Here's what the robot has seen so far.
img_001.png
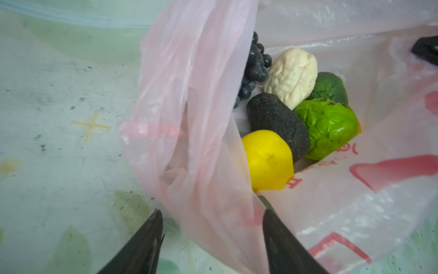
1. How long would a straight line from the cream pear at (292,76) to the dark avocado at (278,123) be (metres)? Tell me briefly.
The distance is about 0.066 m.
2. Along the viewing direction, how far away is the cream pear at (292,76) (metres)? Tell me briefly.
The cream pear at (292,76) sits about 0.185 m away.
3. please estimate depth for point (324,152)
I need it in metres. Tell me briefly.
Maybe 0.168 m.
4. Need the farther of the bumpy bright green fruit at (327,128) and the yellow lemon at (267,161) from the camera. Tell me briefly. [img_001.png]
The bumpy bright green fruit is more distant.
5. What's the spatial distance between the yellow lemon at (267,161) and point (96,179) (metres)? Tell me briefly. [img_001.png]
roughly 0.157 m
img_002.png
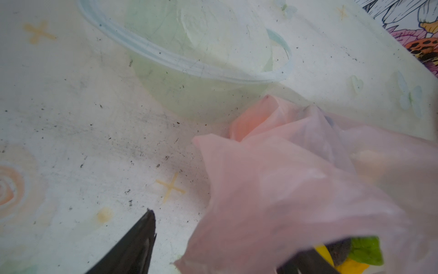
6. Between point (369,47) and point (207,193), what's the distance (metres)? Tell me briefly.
The distance is about 0.435 m.
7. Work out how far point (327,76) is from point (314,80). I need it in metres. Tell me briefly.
The distance is about 0.035 m.
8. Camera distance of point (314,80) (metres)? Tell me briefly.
The camera is 0.259 m from point (314,80).
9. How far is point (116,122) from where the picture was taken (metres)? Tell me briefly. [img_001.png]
0.165 m from the camera.
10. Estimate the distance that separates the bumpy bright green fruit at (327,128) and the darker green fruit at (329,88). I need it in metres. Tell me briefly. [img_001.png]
Estimated: 0.069 m.
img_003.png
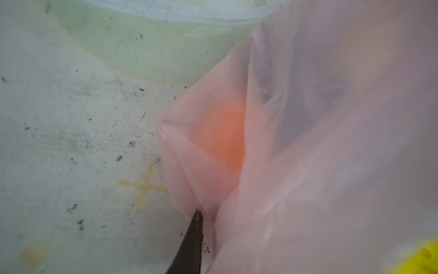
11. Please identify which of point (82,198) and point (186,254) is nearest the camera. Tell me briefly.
The closer one is point (186,254).
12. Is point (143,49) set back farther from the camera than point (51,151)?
yes
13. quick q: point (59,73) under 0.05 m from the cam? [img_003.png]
no
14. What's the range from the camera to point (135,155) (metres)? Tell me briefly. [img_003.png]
Depth: 0.109 m.
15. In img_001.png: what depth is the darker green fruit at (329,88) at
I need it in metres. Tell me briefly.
Looks like 0.199 m.
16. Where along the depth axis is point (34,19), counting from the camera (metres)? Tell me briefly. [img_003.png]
Around 0.105 m.
